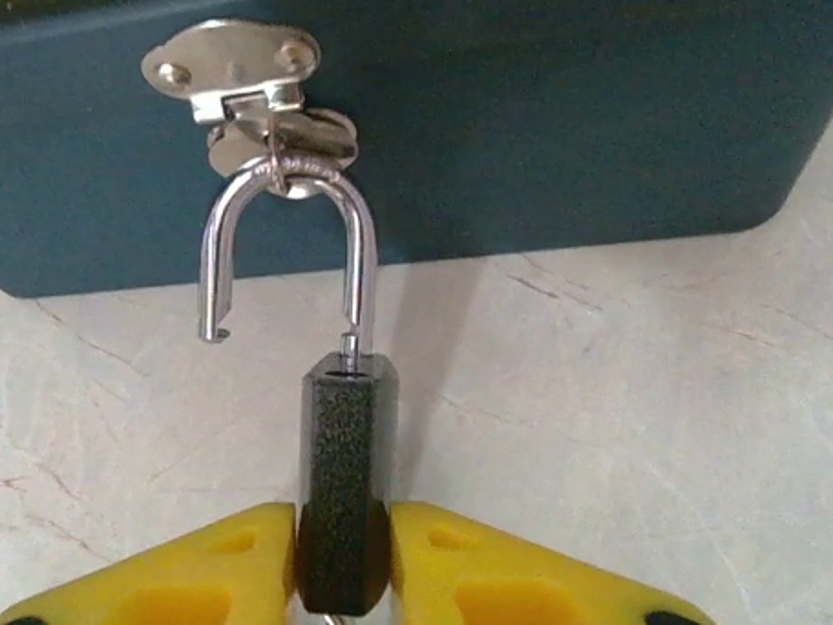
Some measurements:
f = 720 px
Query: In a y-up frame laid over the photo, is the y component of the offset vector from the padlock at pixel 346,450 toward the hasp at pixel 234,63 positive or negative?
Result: positive
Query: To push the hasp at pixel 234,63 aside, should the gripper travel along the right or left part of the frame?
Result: left
